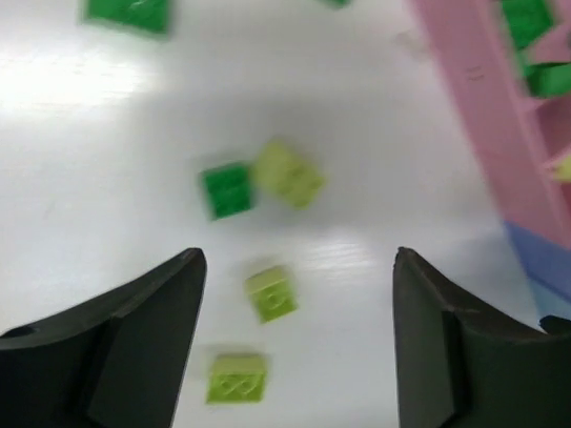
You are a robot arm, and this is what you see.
(1) From the viewpoint of someone looking back toward the camera, is the pink bins at column 485, row 95 on their left or right?
[A] right
[B] left
Solution: [B]
(2) If the robot must leave behind whichever item appears nearer the bottom of the photo, which of the lime brick at column 271, row 292 or the dark green brick at column 227, row 189 does it take?
[A] the lime brick
[B] the dark green brick
Solution: [B]
